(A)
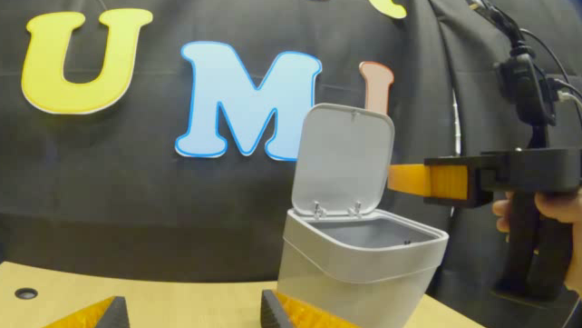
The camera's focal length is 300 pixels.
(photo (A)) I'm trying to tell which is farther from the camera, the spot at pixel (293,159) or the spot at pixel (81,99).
It would be the spot at pixel (293,159).
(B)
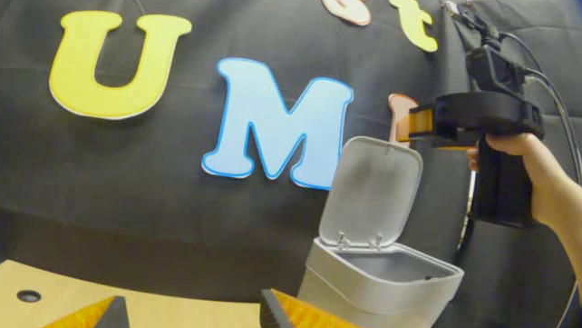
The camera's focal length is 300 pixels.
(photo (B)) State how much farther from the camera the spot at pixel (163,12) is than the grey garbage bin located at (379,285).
The spot at pixel (163,12) is farther by 12.0 in.
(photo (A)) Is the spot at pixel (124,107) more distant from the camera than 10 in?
Yes
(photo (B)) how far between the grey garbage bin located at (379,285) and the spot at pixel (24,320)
roughly 24.0 in
